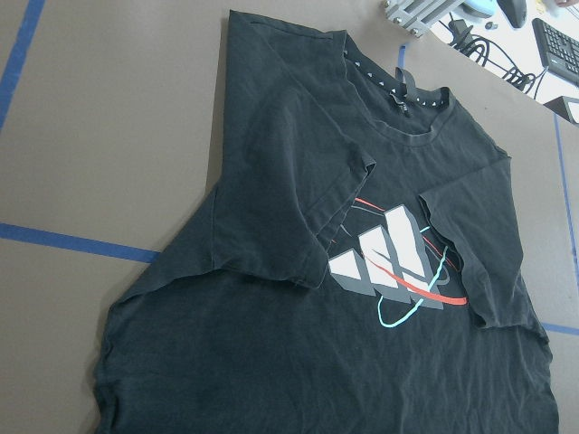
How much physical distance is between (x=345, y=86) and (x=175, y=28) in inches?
7.77

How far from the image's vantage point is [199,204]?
1.189 feet

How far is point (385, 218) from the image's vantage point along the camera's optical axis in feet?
1.557

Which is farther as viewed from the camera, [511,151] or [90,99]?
[511,151]

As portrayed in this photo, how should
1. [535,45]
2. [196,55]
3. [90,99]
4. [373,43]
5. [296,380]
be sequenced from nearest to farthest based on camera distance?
[90,99] → [296,380] → [196,55] → [373,43] → [535,45]

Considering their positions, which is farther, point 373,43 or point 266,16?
point 373,43

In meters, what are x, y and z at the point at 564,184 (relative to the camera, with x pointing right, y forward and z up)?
(0.475, 0.728, 0.060)

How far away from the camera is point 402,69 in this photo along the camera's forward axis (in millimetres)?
561

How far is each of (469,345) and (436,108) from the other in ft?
1.024

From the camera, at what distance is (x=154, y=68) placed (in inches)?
14.56

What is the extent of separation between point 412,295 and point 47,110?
0.389m

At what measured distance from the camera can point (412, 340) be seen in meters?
0.448

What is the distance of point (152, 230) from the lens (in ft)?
1.100

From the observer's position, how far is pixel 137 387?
0.981ft

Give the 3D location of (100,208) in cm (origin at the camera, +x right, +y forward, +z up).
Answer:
(-14.3, 31.8, 0.8)

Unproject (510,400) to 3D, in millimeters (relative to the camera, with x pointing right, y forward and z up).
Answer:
(267, 507, -220)

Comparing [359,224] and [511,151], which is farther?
[511,151]

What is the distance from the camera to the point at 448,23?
2.736ft

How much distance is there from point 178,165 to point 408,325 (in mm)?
288

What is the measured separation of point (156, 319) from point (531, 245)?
555 millimetres

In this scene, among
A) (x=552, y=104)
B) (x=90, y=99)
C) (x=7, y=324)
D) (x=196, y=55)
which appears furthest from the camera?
(x=552, y=104)

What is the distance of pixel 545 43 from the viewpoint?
106.1cm

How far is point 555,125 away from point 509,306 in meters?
0.420
